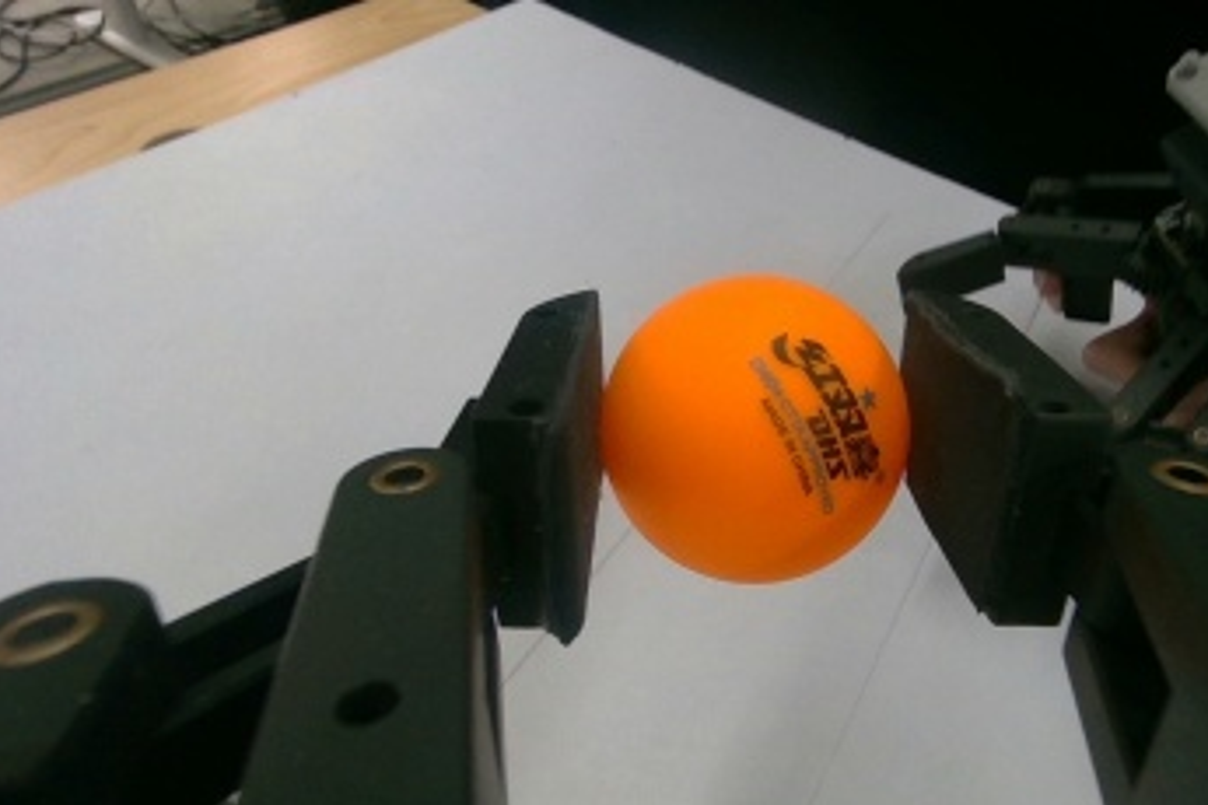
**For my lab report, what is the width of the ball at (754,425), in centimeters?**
4 centimeters

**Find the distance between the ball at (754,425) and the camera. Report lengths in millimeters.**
98 millimeters

